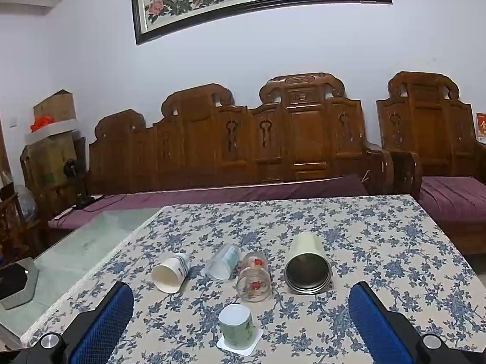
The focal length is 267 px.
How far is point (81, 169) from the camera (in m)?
2.008
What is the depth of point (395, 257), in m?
0.538
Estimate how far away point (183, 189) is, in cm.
180.4
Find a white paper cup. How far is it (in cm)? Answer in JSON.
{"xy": [170, 272], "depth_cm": 53.9}
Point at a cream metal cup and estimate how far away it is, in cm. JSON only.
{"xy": [307, 263], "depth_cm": 50.3}
